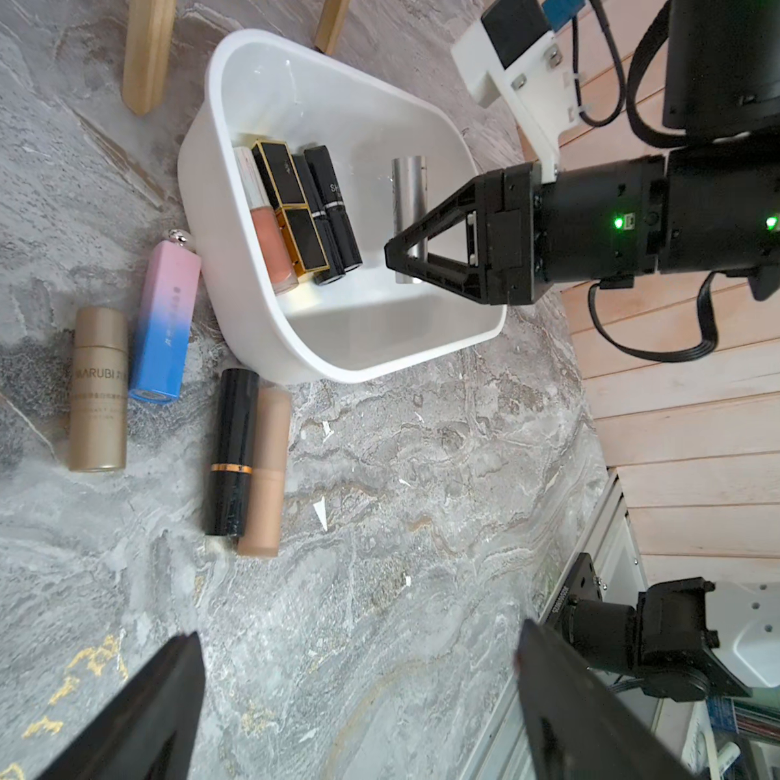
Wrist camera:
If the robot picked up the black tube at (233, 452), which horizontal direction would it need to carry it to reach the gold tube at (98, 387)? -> Left.
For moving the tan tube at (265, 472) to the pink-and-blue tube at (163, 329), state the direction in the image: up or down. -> Up.
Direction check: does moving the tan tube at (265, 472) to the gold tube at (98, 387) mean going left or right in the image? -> Left.
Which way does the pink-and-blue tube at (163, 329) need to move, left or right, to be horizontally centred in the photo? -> Right.
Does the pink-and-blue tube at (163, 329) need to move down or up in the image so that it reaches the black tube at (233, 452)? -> Down.
